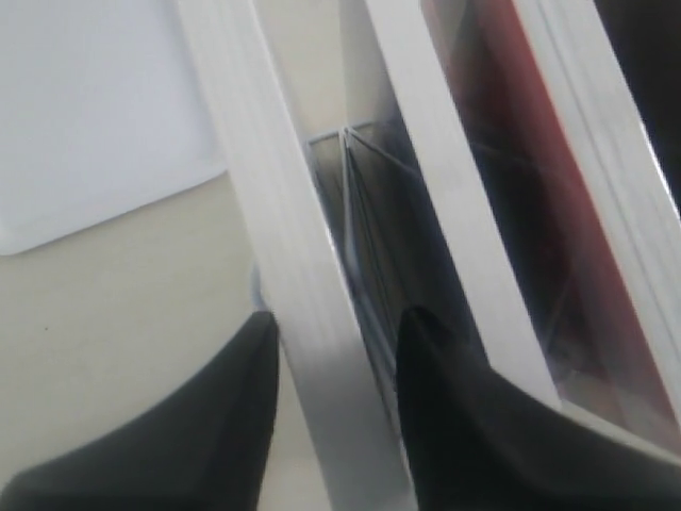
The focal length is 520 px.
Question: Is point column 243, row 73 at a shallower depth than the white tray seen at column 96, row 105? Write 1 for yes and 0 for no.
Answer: 1

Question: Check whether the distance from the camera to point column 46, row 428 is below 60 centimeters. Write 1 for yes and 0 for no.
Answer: 1

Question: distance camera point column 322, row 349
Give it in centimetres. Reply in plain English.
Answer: 11 centimeters, roughly.

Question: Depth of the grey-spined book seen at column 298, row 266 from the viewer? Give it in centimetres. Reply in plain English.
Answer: Estimated at 12 centimeters.

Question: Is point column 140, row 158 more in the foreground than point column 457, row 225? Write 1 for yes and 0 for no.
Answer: 0

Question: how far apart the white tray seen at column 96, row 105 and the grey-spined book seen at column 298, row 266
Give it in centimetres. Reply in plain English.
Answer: My estimate is 30 centimeters.

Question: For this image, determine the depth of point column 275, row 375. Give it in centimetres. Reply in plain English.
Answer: Looks like 11 centimeters.

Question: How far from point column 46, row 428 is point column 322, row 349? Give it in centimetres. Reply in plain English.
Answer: Close to 30 centimeters.

